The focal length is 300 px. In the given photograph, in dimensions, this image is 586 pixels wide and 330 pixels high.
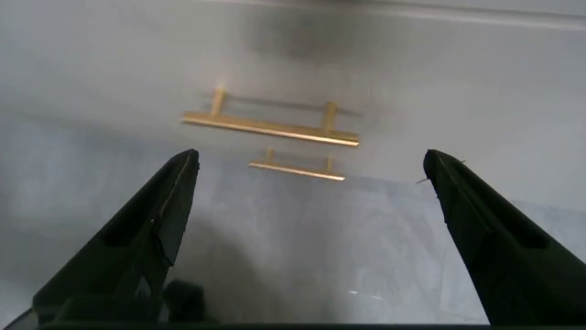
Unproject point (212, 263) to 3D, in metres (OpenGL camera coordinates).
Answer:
(-0.182, -0.228, -0.685)

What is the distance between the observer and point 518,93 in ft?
0.581

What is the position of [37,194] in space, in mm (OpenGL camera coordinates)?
(-626, -75, -727)

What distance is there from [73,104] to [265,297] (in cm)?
51.8

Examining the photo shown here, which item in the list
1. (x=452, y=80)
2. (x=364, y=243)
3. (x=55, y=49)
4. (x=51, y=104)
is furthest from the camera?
(x=364, y=243)

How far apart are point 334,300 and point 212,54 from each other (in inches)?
22.81

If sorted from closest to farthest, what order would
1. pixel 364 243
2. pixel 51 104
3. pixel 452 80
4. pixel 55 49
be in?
1. pixel 452 80
2. pixel 55 49
3. pixel 51 104
4. pixel 364 243

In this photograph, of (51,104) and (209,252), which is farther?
(209,252)

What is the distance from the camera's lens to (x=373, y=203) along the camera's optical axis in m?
0.652

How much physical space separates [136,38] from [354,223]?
549 millimetres

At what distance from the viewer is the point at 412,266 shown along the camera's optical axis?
61.8 centimetres

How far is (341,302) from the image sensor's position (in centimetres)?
62.8

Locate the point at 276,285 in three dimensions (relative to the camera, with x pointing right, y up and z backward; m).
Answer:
(-0.034, -0.268, -0.660)

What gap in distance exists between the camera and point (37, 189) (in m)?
0.731

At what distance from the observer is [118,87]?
0.975 ft

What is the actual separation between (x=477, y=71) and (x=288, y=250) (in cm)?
54.9

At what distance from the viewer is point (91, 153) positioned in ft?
2.405

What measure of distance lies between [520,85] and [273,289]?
613mm

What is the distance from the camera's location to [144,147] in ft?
2.379

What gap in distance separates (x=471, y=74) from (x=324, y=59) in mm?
82

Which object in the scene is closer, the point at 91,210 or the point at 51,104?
the point at 51,104

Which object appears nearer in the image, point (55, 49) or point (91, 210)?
point (55, 49)

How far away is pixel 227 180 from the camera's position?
27.13 inches
